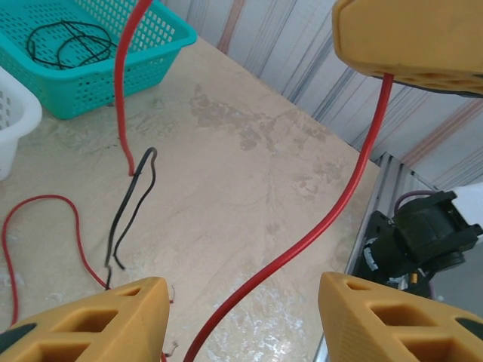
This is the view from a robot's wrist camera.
**In the end effector's frame, what displacement reaches the teal basket at x=69, y=92, in centimetres? Round it. Answer in JSON. Count right and down and forward as positive.**
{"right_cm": -21, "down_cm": -1, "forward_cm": 29}

**how much left or right till im lined up with the white basket at x=20, y=109
(in centimetres) Round it. Answer in JSON. Positive means right.**
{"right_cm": -21}

**Forward distance along the tool axis, fingertips to the white basket at x=20, y=109, in centimetres? Round it. Answer in JSON.**
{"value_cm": 21}

